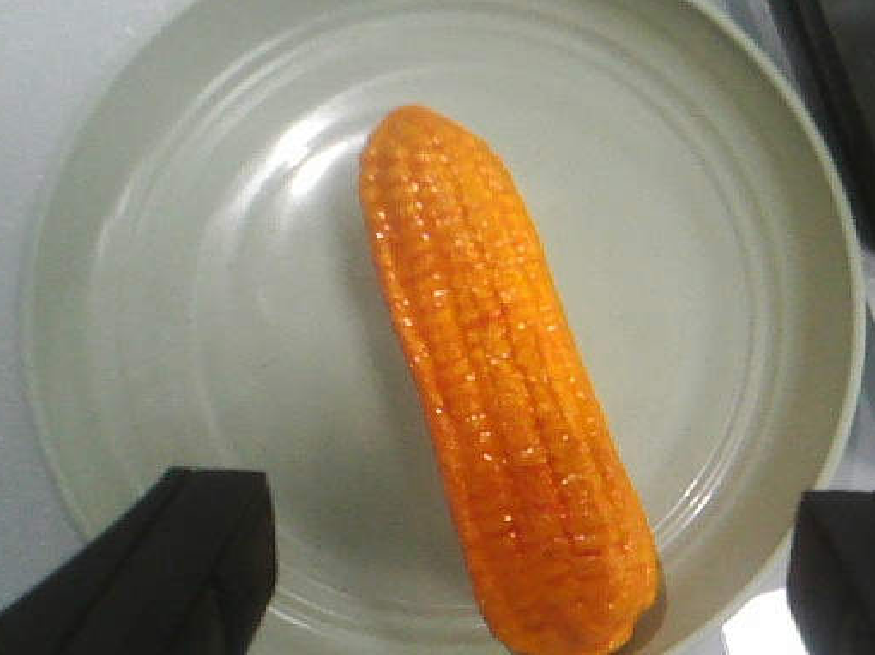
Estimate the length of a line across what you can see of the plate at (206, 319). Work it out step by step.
Actual size ≈ 19.5 cm
Edges: (26, 348), (860, 348)
Size in the image = 860 - 26 = 834 px
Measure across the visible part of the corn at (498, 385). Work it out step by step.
Actual size ≈ 3.6 cm
Edges: (425, 408), (581, 361)
Size in the image = √((581 - 425)² + (408 - 361)²) = 163 px
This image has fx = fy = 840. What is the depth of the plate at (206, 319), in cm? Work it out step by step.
Distance = focal length × actual size / size in the image = 840 × 19.5 / 834 = 19.6 cm
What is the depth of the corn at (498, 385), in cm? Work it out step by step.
Distance = focal length × actual size / size in the image = 840 × 3.6 / 163 = 18.6 cm
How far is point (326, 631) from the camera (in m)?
0.199
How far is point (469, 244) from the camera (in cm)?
19.0
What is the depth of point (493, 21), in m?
0.235
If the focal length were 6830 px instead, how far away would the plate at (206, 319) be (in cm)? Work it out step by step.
Distance = focal length × actual size / size in the image = 6830 × 19.5 / 834 = 159.7 cm
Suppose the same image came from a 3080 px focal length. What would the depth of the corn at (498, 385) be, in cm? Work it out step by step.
Distance = focal length × actual size / size in the image = 3080 × 3.6 / 163 = 68.0 cm
